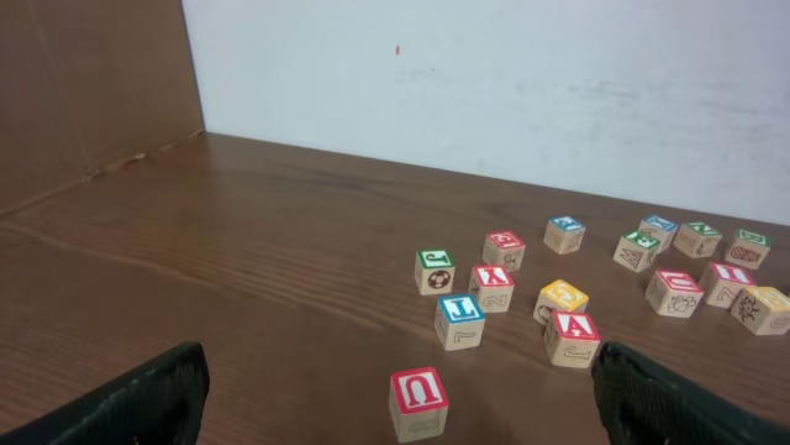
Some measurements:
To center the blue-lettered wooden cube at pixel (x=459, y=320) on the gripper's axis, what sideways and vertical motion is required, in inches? right 1.9 and down 5.0
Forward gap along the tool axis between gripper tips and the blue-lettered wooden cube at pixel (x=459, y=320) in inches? 6.7
